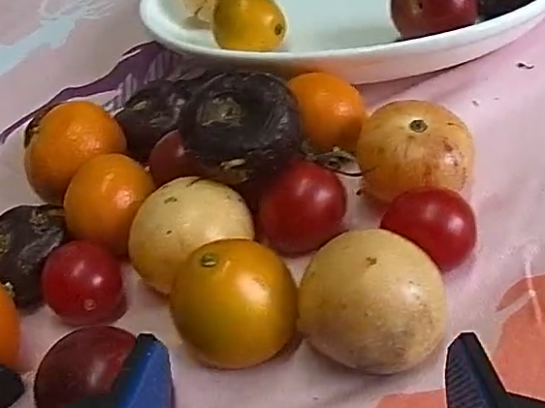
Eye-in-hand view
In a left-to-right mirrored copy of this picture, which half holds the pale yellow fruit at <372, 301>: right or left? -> left
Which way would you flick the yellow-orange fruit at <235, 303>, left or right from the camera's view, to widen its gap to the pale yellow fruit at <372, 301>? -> left
